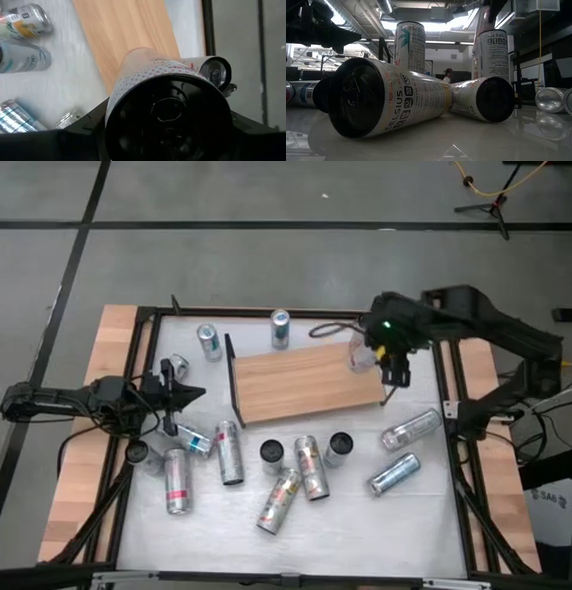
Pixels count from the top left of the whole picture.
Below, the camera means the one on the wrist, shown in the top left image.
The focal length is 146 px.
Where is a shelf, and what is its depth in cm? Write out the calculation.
Pixel: (129, 40)
Edge pixels: (90, 47), (168, 17)
Span in pixels = sqrt((168 - 90)**2 + (47 - 17)**2) = 84 px
Actual span ~ 19.3 cm
Distance = focal length * actual span / span in pixels = 146 * 19.3 / 84 = 33.5 cm
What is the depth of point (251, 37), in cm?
144.7
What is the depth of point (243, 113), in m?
1.520
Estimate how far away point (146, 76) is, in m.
0.066
